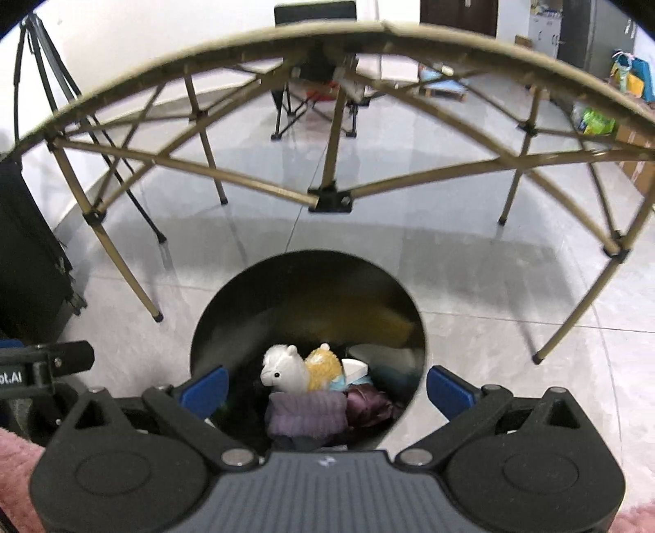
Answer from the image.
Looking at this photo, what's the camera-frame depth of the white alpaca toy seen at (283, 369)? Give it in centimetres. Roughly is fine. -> The z-distance from the camera to the white alpaca toy seen at (283, 369) is 39 cm.
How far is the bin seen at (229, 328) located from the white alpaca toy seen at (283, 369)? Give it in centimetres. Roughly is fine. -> The white alpaca toy seen at (283, 369) lies at a distance from the bin seen at (229, 328) of about 10 cm.
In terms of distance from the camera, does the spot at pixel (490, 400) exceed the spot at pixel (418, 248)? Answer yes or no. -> no
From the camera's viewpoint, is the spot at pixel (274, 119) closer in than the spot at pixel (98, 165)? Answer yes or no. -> no
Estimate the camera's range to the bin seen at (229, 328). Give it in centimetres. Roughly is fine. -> The z-distance from the camera to the bin seen at (229, 328) is 33 cm.
